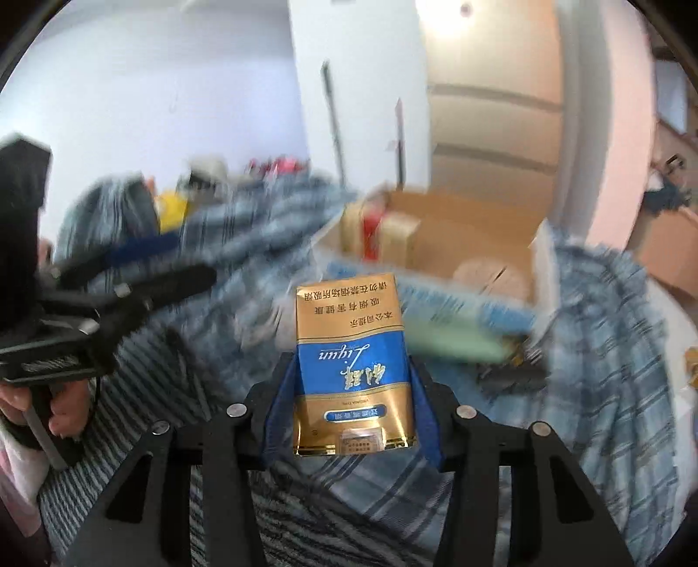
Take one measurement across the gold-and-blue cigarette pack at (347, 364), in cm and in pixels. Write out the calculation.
Actual span ≈ 4.6 cm
Endpoints: (300, 368), (408, 361)
Span in pixels = sqrt((408 - 300)^2 + (368 - 361)^2) = 108 px
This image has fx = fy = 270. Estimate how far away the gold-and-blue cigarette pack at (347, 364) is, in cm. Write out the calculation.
Distance = focal length * actual span / span in pixels = 270 * 4.6 / 108 = 11.5 cm
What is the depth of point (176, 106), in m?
1.685
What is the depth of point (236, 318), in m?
0.253
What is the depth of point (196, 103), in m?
1.843
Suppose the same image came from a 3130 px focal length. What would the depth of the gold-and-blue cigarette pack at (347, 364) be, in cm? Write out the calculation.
Distance = focal length * actual span / span in pixels = 3130 * 4.6 / 108 = 133.3 cm
